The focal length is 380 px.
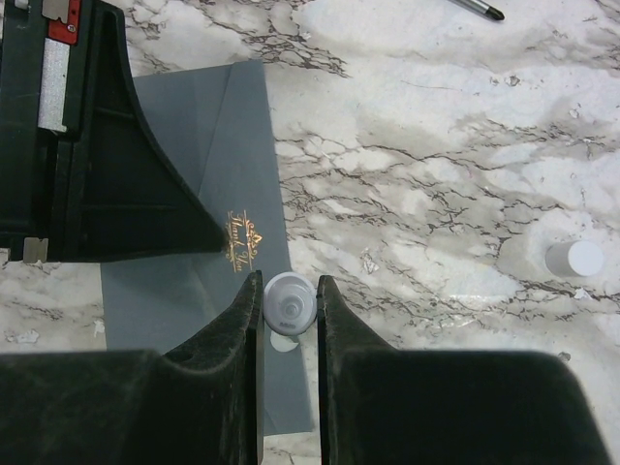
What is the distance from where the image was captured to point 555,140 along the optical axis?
9.03 inches

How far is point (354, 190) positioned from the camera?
227mm

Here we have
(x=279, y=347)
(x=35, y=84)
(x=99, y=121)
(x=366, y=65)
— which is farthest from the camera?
(x=366, y=65)

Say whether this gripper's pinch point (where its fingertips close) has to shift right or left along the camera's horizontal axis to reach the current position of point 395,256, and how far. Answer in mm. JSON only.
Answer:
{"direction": "right", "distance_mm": 54}

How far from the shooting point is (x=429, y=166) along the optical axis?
8.99 inches

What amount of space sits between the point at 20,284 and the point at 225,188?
0.134 meters

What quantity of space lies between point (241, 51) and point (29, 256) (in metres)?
0.174

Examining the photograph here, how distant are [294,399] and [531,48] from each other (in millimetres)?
258

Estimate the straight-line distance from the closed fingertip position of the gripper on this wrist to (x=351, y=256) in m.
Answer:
0.079

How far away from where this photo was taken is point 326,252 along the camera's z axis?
22.3cm

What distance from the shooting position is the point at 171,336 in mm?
217

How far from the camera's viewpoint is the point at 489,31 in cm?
23.8

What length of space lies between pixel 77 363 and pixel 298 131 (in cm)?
21.2

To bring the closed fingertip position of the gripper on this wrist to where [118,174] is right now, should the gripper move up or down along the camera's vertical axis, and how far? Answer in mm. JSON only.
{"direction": "up", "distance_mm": 46}

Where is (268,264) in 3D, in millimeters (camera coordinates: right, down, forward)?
(-26, 17, 221)

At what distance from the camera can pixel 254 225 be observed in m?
0.224

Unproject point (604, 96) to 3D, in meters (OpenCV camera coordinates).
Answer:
(0.181, -0.086, 0.232)

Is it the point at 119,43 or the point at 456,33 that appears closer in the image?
the point at 119,43

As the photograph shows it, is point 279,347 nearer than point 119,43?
No

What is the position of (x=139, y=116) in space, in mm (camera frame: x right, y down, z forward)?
(-72, -49, 156)

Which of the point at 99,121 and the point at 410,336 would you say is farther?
the point at 410,336

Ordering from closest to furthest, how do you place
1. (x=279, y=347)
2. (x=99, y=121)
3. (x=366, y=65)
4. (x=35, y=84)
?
1. (x=35, y=84)
2. (x=99, y=121)
3. (x=279, y=347)
4. (x=366, y=65)

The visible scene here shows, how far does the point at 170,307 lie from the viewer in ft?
0.717

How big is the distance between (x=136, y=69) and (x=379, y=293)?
205 mm

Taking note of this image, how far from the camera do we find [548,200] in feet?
0.738

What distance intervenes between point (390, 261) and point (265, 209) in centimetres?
7.9

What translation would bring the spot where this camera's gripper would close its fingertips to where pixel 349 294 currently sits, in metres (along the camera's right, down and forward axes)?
(0.027, 0.015, 0.071)
